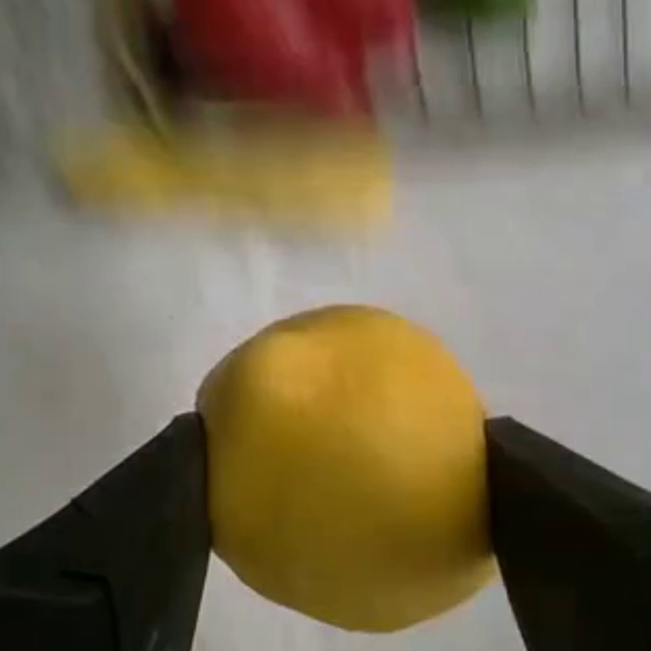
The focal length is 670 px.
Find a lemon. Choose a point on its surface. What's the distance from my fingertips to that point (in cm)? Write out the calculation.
Where the fingertips would meet: pixel (348, 445), depth ≈ 10.9 cm
Lemon: pixel (345, 466), depth ≈ 9.5 cm
Ahead = object depth - fingertip depth = 9.5 - 10.9 = -1.4 cm
Right of the fingertips ≈ -0.2 cm
Down from the fingertips ≈ 0.1 cm
Straight-line distance = sqrt(ahead^2 + right^2 + down^2) = sqrt((-1.4)^2 + (-0.2)^2 + 0.1^2) = 1.4 cm
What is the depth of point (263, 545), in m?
0.099
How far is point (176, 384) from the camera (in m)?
0.267
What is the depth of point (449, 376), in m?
0.104
